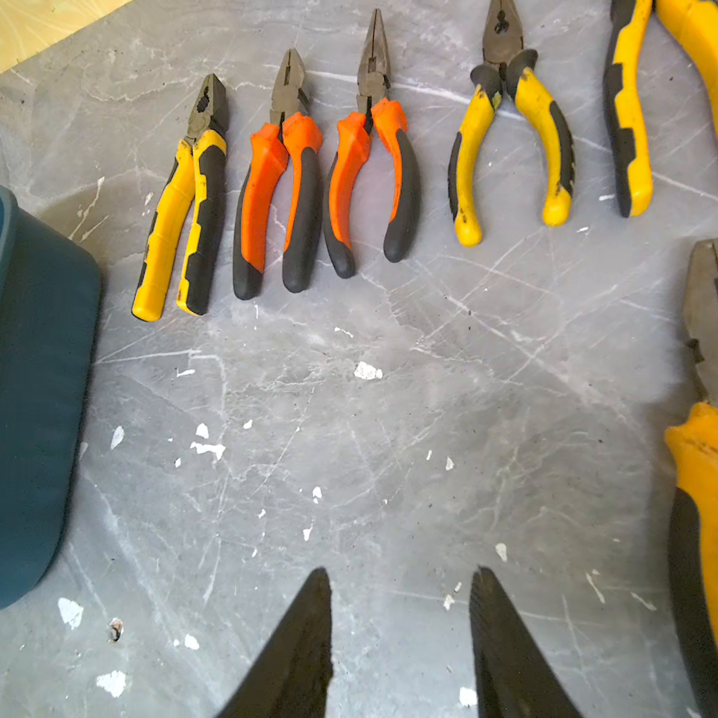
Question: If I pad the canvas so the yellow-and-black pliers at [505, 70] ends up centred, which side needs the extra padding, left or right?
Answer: right

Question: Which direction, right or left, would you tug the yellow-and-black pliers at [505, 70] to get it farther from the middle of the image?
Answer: right

